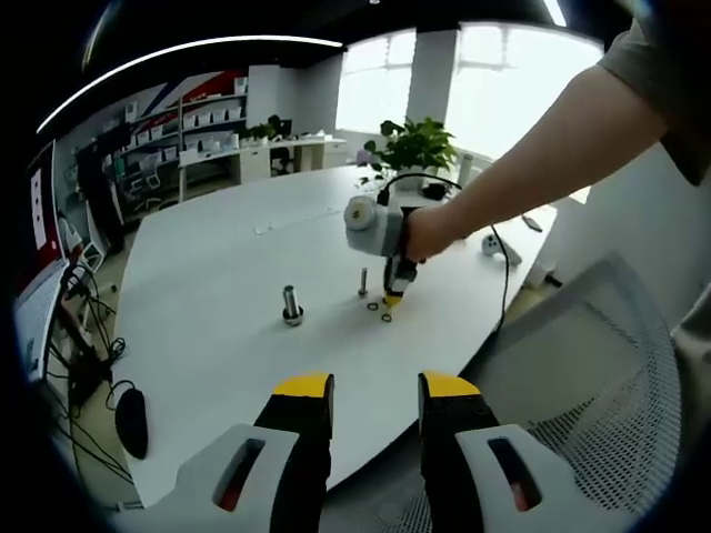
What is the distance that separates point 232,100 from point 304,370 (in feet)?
19.627

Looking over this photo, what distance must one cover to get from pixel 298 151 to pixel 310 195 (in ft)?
9.916

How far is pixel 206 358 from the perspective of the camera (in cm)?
27.8

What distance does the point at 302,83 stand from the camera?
4230mm

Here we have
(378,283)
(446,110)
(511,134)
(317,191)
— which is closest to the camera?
(378,283)

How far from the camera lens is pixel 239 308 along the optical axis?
37.0cm

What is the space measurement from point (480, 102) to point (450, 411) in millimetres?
3090

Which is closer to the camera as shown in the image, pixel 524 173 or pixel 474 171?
pixel 524 173

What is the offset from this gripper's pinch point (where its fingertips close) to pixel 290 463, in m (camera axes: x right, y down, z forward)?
(-0.020, 0.003, -0.078)

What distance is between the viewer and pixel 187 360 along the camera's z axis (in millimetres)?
264

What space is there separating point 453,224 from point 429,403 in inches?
9.02

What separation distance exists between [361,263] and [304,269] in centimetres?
12.4

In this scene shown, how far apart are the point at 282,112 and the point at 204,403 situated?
6.117 metres

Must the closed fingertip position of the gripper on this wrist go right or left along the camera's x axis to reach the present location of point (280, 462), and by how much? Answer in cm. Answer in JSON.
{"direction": "left", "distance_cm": 2.2}

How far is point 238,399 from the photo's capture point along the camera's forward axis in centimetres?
24.0

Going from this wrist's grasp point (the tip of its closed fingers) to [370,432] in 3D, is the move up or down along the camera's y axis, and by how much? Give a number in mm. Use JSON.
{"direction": "down", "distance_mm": 142}

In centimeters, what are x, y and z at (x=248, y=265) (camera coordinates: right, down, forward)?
(-27.2, -1.1, 47.2)

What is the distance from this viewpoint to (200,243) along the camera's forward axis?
1.740ft

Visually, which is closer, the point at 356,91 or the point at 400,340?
the point at 400,340

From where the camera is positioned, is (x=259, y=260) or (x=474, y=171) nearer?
(x=259, y=260)

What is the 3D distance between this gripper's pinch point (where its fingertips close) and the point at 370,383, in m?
0.193

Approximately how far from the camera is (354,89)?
3383 mm

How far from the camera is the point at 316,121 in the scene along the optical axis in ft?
14.452

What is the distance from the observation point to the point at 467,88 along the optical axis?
2.042 m

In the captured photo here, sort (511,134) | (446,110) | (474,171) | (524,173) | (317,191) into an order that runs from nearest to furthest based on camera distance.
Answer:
(524,173) → (317,191) → (474,171) → (511,134) → (446,110)

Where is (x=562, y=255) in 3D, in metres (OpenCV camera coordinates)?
(2.061, -0.161, 1.915)

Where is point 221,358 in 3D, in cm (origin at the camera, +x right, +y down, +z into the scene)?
(-22.4, 13.1, 28.4)
